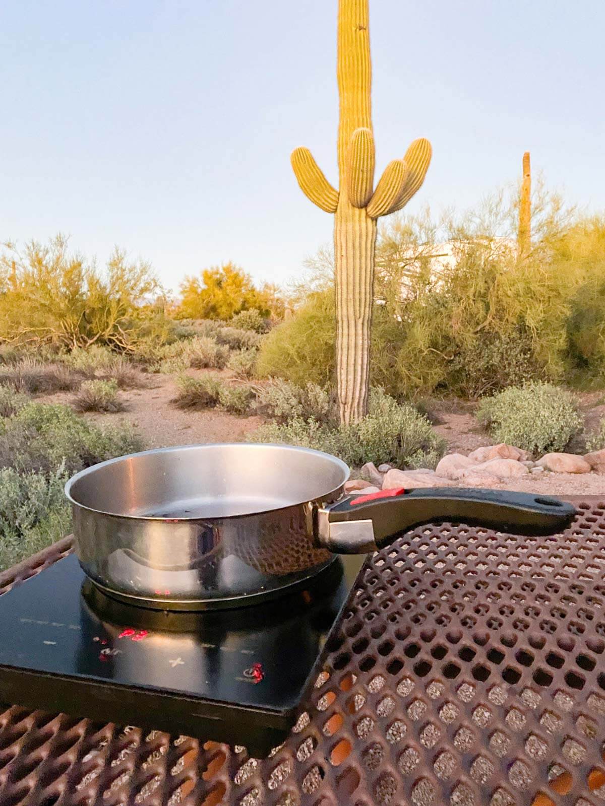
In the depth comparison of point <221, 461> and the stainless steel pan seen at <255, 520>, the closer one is the stainless steel pan seen at <255, 520>.
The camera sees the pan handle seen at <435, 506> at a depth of 0.56 m.
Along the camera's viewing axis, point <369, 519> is 0.57 m out.
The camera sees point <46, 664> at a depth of 0.52 m.
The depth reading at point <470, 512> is 0.56 m.
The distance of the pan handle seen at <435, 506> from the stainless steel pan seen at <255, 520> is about 0.14 m.
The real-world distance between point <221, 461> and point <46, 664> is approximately 0.31 m.
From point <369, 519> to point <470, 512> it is 0.08 m.
